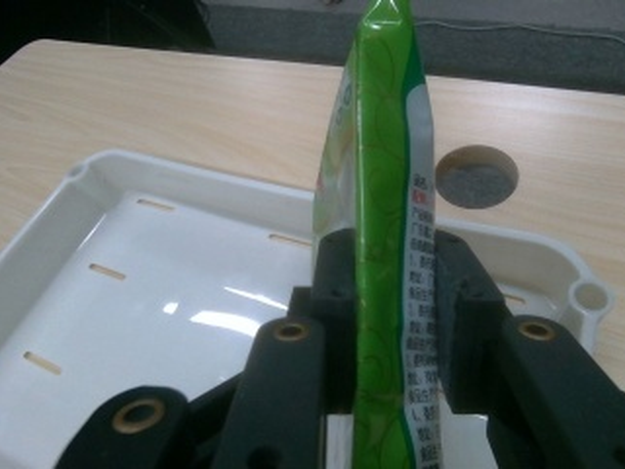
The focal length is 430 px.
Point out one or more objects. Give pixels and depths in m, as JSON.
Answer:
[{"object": "white tray", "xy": [122, 294], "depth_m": 0.277}, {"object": "green snack pouch", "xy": [383, 225], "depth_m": 0.079}]

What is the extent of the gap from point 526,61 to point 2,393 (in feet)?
4.846

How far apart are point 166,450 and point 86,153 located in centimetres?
37.7

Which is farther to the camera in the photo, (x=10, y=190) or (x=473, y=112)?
(x=10, y=190)

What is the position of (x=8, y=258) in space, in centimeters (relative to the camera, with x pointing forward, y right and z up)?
(27.4, -18.5, -1.5)

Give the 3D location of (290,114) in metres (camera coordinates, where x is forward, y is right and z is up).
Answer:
(0.335, -0.017, 0.094)

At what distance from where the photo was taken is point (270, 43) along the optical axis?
1.597 m

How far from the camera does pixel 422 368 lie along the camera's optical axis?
8.0cm

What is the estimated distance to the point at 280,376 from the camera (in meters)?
0.061

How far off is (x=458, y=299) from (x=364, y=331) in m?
0.018

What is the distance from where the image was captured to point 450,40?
1.408m

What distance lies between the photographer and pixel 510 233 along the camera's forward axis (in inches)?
7.53

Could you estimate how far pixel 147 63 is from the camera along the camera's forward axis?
0.431m

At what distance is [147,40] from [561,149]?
139.4 centimetres

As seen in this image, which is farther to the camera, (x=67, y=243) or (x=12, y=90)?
(x=12, y=90)

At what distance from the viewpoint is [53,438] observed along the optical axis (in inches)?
9.37

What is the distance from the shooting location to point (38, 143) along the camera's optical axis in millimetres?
402

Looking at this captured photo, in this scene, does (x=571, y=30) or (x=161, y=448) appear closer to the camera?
(x=161, y=448)
